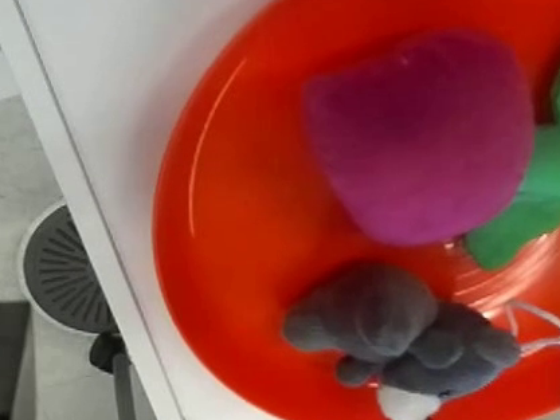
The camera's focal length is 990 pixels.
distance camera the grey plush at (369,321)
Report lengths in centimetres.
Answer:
30.5 centimeters
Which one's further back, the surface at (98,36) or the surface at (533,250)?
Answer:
the surface at (533,250)
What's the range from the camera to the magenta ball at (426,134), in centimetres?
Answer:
26.3 centimeters
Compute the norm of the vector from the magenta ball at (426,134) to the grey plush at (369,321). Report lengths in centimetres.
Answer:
6.8 centimeters
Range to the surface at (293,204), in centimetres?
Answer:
31.7 centimeters
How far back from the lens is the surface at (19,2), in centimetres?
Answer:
26.7 centimeters
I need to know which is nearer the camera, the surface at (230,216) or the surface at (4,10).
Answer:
the surface at (4,10)
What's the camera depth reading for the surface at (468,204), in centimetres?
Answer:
27.2 centimeters
